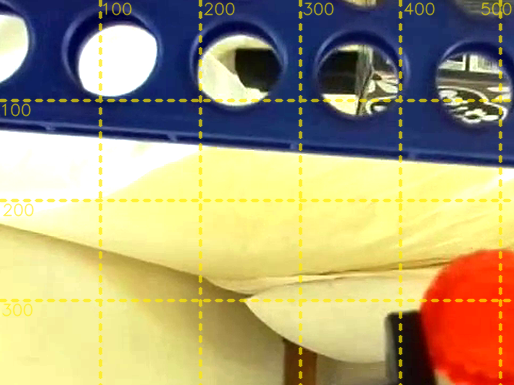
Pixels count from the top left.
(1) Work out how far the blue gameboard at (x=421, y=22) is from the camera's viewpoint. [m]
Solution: 0.24
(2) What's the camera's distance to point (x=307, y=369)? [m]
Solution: 2.25
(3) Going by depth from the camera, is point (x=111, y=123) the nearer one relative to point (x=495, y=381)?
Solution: No
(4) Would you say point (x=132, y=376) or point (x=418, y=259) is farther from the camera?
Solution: point (x=132, y=376)
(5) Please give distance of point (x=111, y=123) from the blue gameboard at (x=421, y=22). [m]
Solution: 0.10
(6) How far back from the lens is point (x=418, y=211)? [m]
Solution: 1.17
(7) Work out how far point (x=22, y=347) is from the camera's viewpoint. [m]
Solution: 1.64
